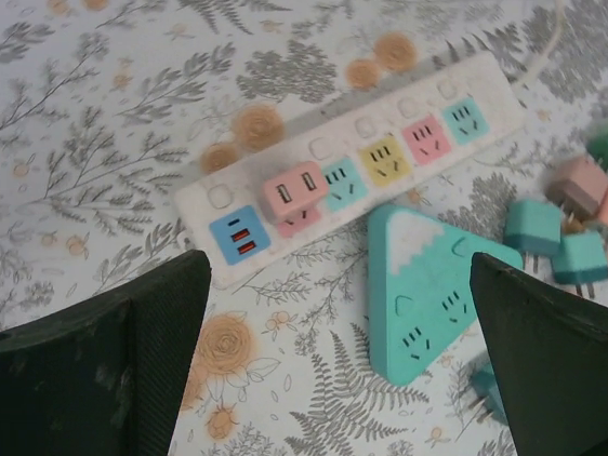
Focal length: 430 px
Q: If this photo were flipped top-to-bottom, would the pink plug at pixel 293,191 be to the right or left of the strip at pixel 467,93?
A: left
Q: To slide the strip at pixel 467,93 away from the pink plug at pixel 293,191, which way do I push it, right or left, from the camera's view?
A: right
Q: In image coordinates where y increases downward, which object has the bigger y value: the strip at pixel 467,93 or the pink plug at pixel 293,191?
A: the pink plug
